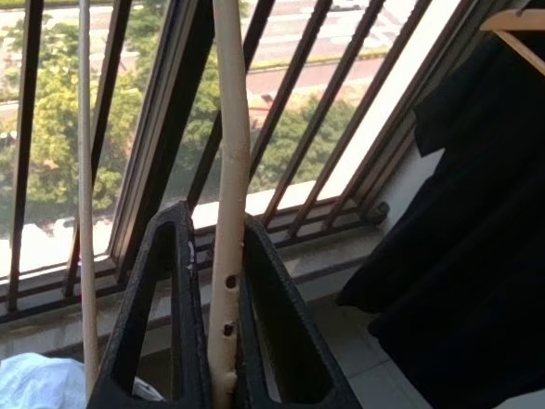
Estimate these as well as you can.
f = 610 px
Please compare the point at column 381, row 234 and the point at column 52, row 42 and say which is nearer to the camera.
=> the point at column 52, row 42
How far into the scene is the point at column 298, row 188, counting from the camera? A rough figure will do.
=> 1.5 metres
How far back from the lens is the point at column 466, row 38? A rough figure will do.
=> 1.4 metres
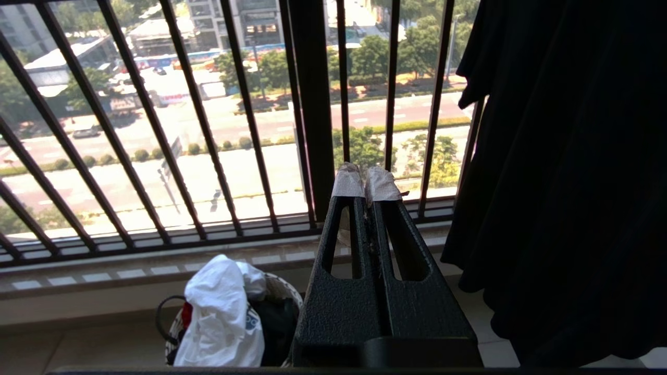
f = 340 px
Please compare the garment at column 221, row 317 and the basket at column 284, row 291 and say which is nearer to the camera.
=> the garment
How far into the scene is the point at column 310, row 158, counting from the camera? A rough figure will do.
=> 1.0 metres
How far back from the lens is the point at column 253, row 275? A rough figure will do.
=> 0.9 metres
